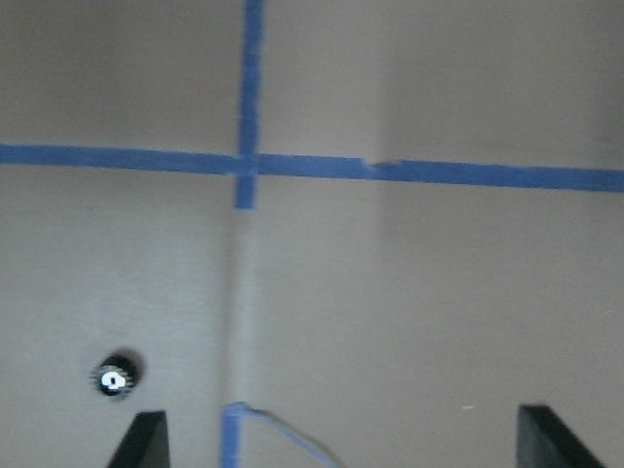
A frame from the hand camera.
1. how far the point at (403,132) from the point at (499,230)
Report lengths in meters. Return JSON.
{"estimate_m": 0.064}
2. how far the point at (118,84) from the point at (447,427)
Report lengths in meters. Return JSON.
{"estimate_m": 0.233}
3. how far the point at (592,376) from the point at (551,59)
Report lengths in meters. Return JSON.
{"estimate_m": 0.152}
4. How far away does the point at (551,59) sit from the point where this was shot? Report lengths in meters. Return JSON.
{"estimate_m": 0.252}
5. In this picture, how far from the camera is the point at (499,230)? Report lengths in meters. Return JSON.
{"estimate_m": 0.270}
